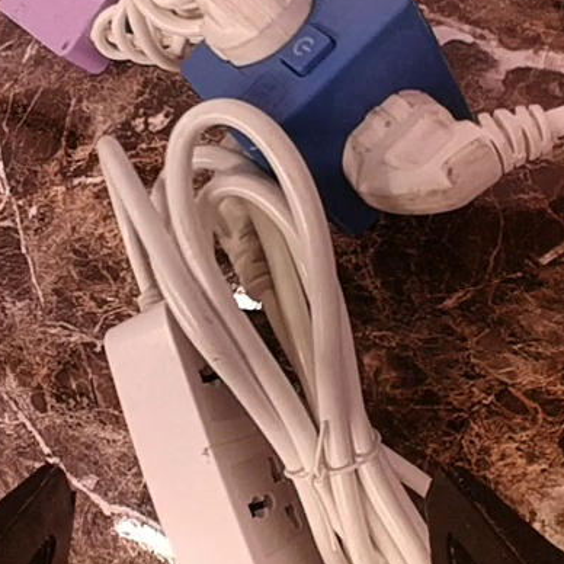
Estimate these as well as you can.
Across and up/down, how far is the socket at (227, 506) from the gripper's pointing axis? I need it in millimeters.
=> left 7 mm, down 47 mm
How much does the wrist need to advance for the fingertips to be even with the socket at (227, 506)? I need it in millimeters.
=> 30 mm
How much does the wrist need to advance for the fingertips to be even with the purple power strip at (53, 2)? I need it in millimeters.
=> 264 mm
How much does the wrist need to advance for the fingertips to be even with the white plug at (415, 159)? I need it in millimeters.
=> 55 mm
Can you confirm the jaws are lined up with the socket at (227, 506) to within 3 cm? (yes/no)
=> no
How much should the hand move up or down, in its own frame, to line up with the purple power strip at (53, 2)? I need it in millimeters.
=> up 110 mm
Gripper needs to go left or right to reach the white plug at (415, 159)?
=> right
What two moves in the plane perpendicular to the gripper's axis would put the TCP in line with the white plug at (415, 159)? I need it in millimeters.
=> right 41 mm, up 56 mm
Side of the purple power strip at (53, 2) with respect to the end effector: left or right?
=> left
